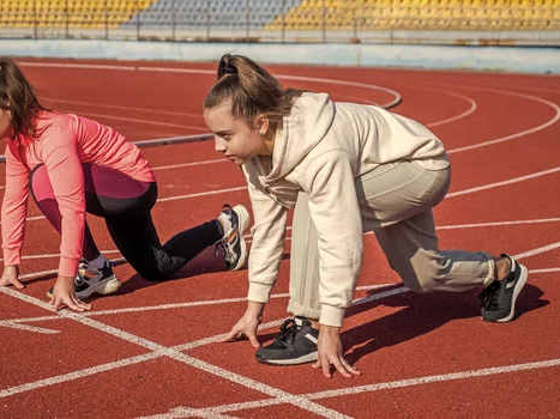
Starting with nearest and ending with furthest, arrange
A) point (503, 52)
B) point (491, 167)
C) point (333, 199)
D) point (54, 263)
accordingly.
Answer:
point (333, 199), point (54, 263), point (491, 167), point (503, 52)

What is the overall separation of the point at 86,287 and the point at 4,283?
1.57 feet

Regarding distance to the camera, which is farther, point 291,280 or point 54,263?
point 54,263

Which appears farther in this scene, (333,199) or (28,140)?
(28,140)

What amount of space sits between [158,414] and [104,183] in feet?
6.23

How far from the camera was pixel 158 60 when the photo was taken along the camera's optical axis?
92.0 ft

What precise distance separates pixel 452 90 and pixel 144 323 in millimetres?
14983

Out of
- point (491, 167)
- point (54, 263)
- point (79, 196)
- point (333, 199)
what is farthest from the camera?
point (491, 167)

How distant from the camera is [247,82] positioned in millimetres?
3813

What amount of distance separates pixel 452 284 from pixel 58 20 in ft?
91.3

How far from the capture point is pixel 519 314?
16.5 ft

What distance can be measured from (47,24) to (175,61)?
5.58m

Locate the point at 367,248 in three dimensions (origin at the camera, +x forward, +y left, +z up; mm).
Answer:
(6570, -563, -251)

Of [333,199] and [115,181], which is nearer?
[333,199]

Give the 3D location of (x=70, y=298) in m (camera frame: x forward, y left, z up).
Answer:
(4.89, 1.01, -0.43)

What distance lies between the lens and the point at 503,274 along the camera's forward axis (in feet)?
16.0

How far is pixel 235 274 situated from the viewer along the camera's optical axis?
5.80 m

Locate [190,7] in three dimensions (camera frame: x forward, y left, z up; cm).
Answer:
(2935, 260, 583)

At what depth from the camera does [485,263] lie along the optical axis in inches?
189

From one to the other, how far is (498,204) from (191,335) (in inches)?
159

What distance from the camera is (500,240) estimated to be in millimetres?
6740

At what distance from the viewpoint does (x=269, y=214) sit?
14.2 feet

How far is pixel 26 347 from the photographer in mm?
4397
